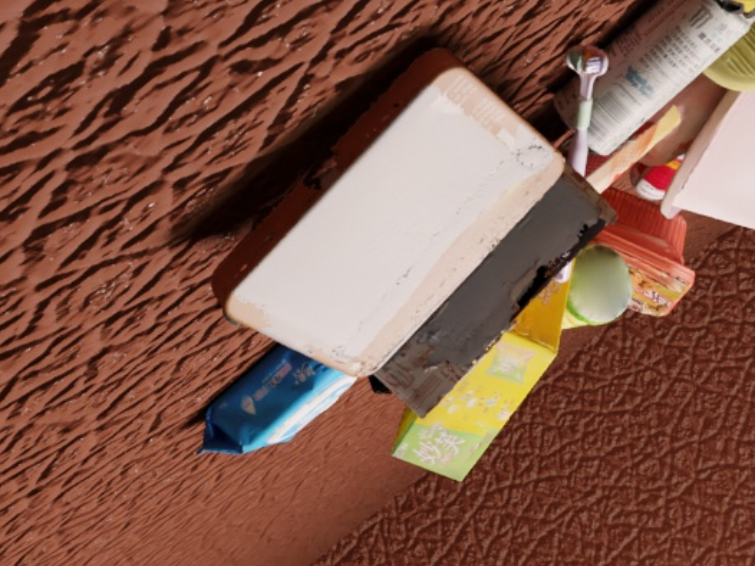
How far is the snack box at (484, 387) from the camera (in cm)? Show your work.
Opposite edges: (570, 266), (416, 466)
True size ≈ 21.4 cm
Apparent size = sqrt((570 - 416)^2 + (466 - 266)^2) = 252 px
Focal length ≈ 1320 px
Distance = focal length * true size / apparent size = 1320 * 21.4 / 252 = 112.1 cm
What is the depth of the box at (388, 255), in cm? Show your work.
Opposite edges: (519, 114), (290, 351)
True size ≈ 19.4 cm
Apparent size = sqrt((519 - 290)^2 + (351 - 114)^2) = 330 px
Distance = focal length * true size / apparent size = 1320 * 19.4 / 330 = 77.6 cm
